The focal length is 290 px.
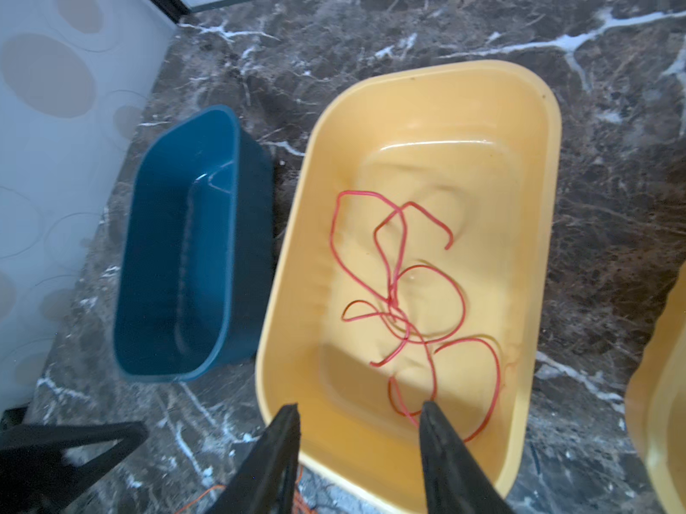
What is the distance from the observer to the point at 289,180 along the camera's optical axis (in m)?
0.318

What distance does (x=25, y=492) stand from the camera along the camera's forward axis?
0.209 m

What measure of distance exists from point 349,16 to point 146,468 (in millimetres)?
527

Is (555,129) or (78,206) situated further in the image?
(78,206)

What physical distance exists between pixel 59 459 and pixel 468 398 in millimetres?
292

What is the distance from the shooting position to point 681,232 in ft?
0.515

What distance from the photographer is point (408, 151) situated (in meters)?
0.246

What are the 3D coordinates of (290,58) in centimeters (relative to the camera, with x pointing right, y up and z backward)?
(-6.3, 23.1, -35.9)

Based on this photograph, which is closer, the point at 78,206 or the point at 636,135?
the point at 636,135

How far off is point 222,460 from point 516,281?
0.992 ft

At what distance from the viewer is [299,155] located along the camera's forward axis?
1.043 feet

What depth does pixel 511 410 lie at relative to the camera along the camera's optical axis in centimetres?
13.2

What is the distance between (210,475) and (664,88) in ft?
1.534

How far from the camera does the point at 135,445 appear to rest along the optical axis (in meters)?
0.226

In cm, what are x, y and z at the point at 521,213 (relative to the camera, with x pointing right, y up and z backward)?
(12.3, 2.8, -19.1)

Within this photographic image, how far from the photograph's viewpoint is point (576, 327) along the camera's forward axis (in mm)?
173

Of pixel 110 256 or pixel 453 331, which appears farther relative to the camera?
pixel 110 256

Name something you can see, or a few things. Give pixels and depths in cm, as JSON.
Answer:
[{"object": "blue tray", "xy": [179, 240], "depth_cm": 36.5}]
